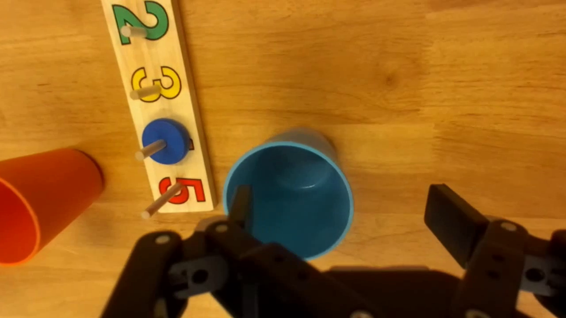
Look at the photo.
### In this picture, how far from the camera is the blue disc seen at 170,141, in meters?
about 0.258 meters

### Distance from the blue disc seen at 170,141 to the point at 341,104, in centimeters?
about 13.8 centimeters

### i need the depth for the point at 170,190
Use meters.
about 0.266 meters

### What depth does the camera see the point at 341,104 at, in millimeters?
about 250 millimeters

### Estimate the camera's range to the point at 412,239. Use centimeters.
about 27.9 centimeters

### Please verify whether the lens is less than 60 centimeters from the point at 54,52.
yes

